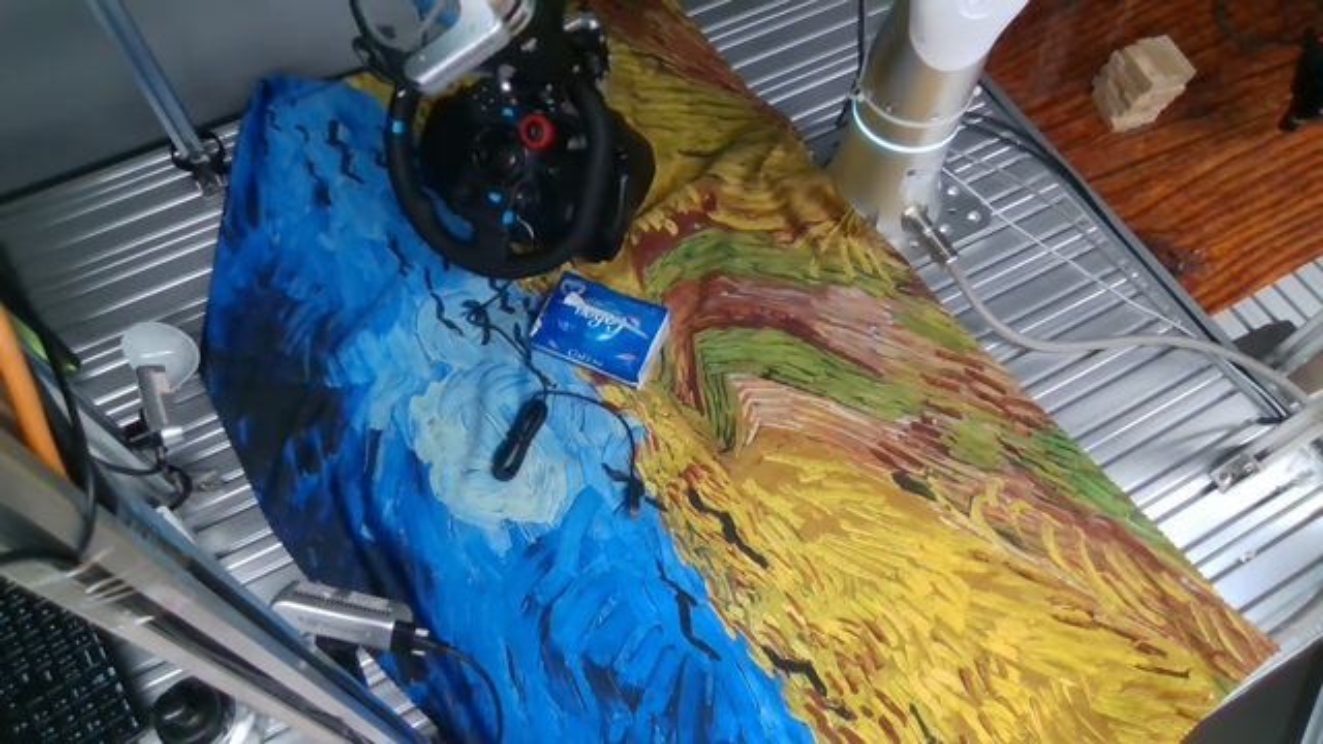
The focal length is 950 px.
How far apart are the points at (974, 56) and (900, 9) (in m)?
0.090
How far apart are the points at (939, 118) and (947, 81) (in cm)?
5.6
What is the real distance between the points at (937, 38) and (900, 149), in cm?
16.5
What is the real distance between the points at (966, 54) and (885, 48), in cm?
8.4
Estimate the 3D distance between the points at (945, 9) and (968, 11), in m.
0.024
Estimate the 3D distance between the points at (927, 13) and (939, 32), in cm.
2.8
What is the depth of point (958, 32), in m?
0.917
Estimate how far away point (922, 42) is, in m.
0.937
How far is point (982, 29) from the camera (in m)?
0.919
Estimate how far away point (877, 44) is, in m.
1.009
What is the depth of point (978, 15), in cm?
90.1
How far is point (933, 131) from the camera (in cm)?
104.7
